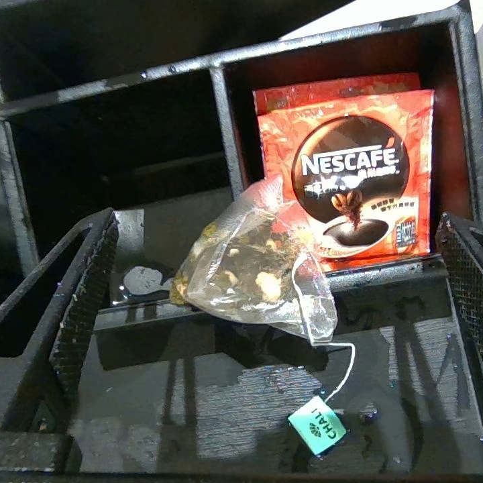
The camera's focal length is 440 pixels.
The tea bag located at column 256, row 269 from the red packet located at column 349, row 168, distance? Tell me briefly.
Close to 61 millimetres.
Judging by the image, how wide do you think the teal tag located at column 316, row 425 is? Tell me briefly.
Somewhere near 19 millimetres.
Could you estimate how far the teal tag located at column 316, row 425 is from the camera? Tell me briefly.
Roughly 192 millimetres from the viewpoint.
